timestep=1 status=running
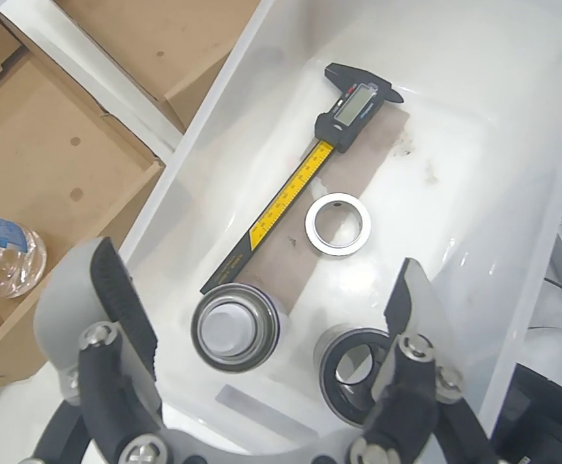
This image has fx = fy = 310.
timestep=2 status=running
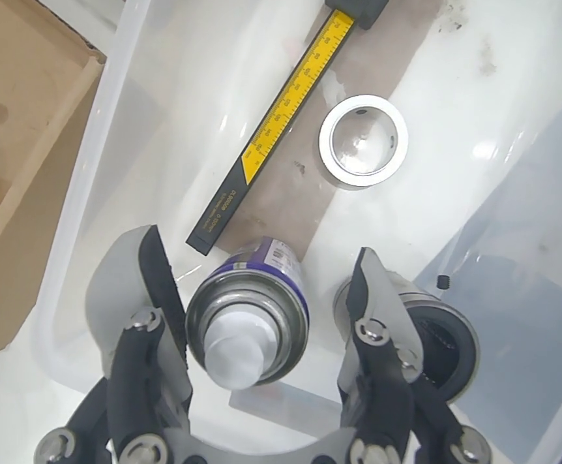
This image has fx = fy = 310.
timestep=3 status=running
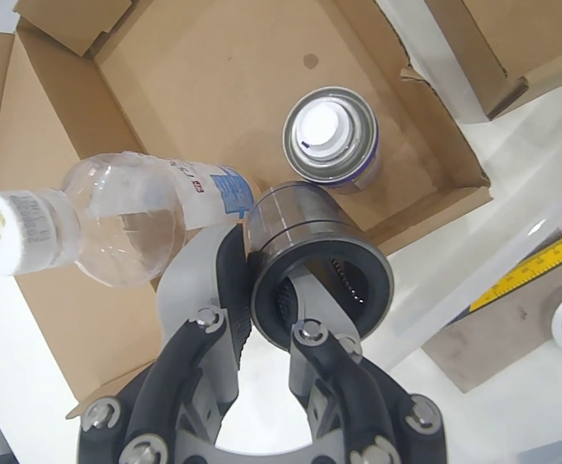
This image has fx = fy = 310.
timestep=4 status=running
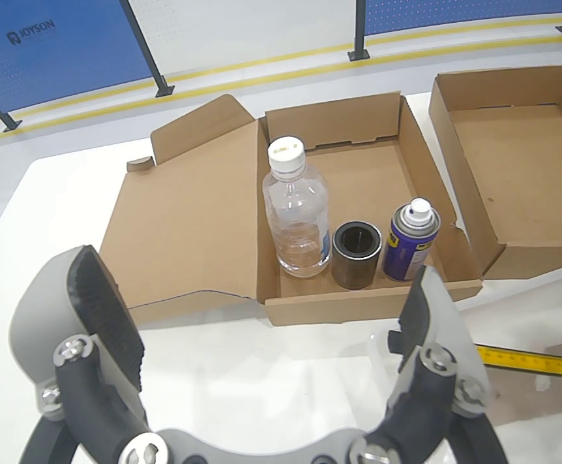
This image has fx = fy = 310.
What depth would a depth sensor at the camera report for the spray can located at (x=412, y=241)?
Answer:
304 mm
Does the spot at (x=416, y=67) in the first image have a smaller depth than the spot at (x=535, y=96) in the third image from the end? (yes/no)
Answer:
No
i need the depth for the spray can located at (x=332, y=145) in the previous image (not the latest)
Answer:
132 mm
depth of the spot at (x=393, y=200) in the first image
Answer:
258 mm
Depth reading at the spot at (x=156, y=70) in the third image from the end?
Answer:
194 mm
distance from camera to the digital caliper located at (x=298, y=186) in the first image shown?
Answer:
258 mm
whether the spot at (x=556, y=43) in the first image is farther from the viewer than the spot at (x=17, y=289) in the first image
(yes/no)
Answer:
No
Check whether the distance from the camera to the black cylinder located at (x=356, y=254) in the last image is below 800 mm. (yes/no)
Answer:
Yes
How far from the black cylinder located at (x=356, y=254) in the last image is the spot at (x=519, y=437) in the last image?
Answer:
221 mm
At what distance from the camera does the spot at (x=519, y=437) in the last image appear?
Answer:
269 mm
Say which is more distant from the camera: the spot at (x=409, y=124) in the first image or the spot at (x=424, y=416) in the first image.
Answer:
The spot at (x=409, y=124) in the first image
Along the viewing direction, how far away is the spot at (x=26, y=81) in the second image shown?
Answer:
194 mm
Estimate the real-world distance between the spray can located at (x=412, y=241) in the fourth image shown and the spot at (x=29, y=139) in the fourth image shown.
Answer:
3073 mm
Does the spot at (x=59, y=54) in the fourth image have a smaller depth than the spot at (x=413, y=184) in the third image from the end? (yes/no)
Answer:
No
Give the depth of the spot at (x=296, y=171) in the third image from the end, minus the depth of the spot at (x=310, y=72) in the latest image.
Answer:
-2051 mm
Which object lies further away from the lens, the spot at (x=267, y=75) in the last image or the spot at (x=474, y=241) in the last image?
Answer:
The spot at (x=267, y=75) in the last image
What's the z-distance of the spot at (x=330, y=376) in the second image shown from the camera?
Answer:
202 mm
